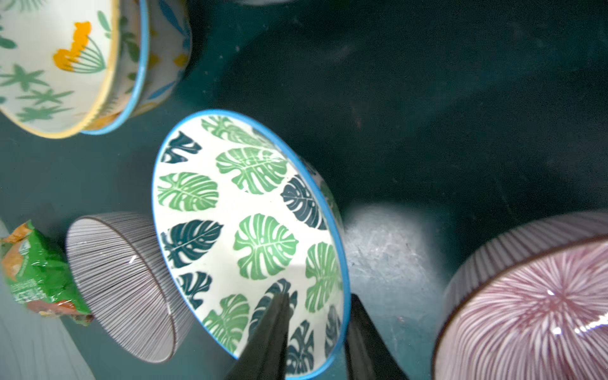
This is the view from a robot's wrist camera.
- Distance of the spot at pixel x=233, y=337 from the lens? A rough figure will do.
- about 12 cm
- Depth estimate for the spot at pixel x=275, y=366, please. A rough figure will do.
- about 6 cm
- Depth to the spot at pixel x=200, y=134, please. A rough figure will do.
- about 10 cm
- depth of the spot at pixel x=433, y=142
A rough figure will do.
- about 11 cm
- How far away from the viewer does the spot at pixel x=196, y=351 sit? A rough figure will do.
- about 25 cm
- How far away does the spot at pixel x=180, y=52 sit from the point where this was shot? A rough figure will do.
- about 12 cm
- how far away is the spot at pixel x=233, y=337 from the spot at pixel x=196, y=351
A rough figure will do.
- about 18 cm
